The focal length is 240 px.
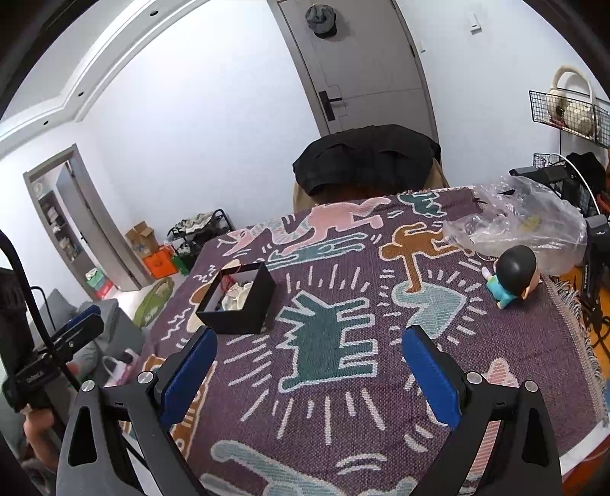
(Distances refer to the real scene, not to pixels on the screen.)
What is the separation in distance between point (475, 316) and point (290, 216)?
493mm

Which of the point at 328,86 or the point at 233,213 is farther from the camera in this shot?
the point at 233,213

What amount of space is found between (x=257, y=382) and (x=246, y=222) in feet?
6.316

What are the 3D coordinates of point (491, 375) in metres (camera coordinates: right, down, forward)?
(0.205, 0.127, 0.181)

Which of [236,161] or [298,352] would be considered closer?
[298,352]

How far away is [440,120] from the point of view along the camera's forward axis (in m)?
1.231

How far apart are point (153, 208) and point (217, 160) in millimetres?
969

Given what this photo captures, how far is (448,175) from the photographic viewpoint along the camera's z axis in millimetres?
1454

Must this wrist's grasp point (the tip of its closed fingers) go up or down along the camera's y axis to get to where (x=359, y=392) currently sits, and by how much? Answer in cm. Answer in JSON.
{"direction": "down", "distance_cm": 11.2}

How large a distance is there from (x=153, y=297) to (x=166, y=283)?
226mm

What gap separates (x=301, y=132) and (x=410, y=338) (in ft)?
5.755

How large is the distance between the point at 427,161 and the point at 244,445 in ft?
2.595

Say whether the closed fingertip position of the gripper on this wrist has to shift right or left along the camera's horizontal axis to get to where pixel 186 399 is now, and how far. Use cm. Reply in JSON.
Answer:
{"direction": "left", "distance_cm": 5.0}

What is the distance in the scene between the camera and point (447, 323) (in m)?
0.261

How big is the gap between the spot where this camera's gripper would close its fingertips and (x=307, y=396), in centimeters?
17.5

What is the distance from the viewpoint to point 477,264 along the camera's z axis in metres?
0.313

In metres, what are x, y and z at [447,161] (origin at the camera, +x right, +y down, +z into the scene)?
(1.017, -0.741, 1.393)

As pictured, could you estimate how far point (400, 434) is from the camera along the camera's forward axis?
180 mm

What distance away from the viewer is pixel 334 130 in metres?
1.508

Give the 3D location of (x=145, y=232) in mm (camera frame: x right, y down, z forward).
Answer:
(-1809, -329, 2140)

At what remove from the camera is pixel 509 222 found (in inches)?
9.94

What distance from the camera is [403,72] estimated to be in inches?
45.31

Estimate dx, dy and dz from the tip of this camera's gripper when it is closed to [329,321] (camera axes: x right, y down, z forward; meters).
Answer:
(0.030, 0.049, 0.208)

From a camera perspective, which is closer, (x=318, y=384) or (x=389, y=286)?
(x=318, y=384)

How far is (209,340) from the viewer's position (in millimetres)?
102

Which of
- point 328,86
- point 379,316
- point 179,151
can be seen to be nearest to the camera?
point 379,316

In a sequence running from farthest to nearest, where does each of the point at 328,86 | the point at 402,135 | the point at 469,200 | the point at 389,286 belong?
1. the point at 328,86
2. the point at 402,135
3. the point at 469,200
4. the point at 389,286
